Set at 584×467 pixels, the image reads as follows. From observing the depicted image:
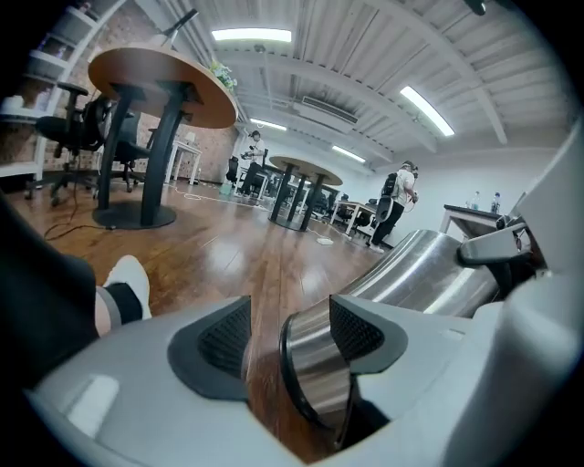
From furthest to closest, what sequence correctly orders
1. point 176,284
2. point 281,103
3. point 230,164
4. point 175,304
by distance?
point 230,164 → point 281,103 → point 176,284 → point 175,304

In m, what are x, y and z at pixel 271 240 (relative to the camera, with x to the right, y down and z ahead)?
(-0.147, 0.077, 1.019)

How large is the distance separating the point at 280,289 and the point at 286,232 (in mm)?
909

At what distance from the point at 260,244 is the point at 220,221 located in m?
0.439

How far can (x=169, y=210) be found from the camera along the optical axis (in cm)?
82.4

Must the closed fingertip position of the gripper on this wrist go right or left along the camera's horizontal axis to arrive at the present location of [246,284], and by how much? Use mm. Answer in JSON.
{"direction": "left", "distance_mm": 172}

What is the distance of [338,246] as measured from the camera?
5.039 ft

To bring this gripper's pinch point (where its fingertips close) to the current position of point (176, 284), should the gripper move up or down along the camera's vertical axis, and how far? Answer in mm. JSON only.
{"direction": "down", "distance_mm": 115}

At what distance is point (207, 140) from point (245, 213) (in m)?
3.301

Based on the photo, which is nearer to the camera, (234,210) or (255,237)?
(255,237)

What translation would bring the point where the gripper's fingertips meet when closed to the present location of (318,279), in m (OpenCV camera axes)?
(0.130, 0.201, 0.566)

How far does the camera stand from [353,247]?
178.1 cm

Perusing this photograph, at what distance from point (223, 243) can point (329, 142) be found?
5.469 metres

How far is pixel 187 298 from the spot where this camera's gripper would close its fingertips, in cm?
38.9

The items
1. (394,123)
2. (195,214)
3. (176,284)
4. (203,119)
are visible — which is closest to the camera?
(176,284)

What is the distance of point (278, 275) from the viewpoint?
0.606m

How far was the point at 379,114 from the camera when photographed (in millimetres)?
2321

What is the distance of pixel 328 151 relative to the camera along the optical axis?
15.444 feet

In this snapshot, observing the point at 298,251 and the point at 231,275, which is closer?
the point at 231,275

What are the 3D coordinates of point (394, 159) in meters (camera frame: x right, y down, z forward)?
(3.400, -2.338, 3.591)

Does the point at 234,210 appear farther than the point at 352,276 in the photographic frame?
Yes

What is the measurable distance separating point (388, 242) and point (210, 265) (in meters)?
4.237

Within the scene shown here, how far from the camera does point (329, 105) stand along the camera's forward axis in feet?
8.128

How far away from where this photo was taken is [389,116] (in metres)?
1.956

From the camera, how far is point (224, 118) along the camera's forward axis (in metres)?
0.677

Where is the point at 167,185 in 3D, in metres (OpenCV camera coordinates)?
(-1.915, -0.692, 1.649)

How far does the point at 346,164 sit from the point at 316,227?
3.982 m
